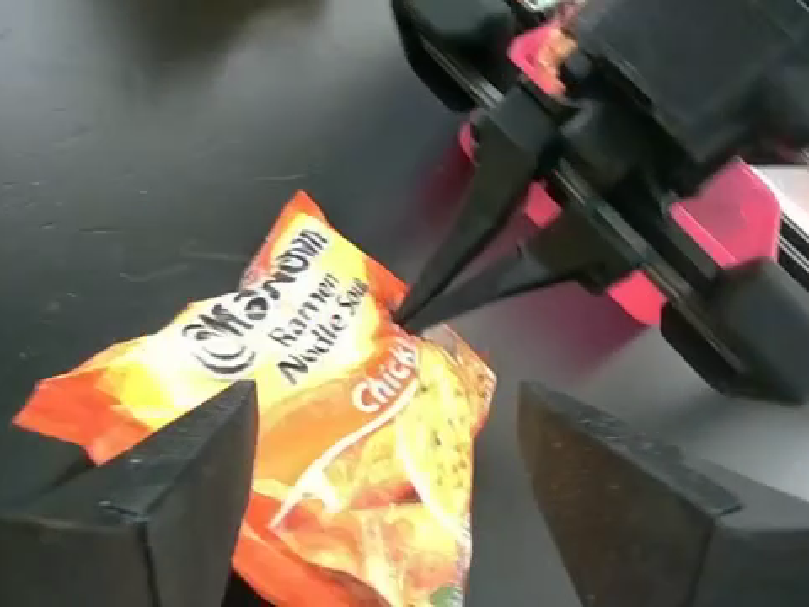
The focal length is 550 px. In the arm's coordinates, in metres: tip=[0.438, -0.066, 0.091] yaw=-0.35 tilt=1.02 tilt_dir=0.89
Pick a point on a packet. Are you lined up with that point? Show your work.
Packet: at (375, 395)
Spot straight below the gripper: (290, 473)
Offset right in the image: about 0.028 m
Offset up in the image: about 0.028 m
Image right, in the arm's axes = (cos(yaw), sin(yaw)) = (cos(-0.35), sin(-0.35)) = (0.939, -0.343)
Image up, in the arm's axes = (-sin(yaw), cos(yaw)) = (0.343, 0.939)
Move = offset right * image right + offset up * image up = 0.028 * (0.939, -0.343) + 0.028 * (0.343, 0.939) = (0.036, 0.017) m
Target = tip + move = (0.438, -0.066) + (0.036, 0.017) = (0.474, -0.049) m
Distance to move = sqrt(0.036^2 + 0.017^2) = 0.040 m
Lined up (within 0.02 m)? 0.040 >= 0.02, so no
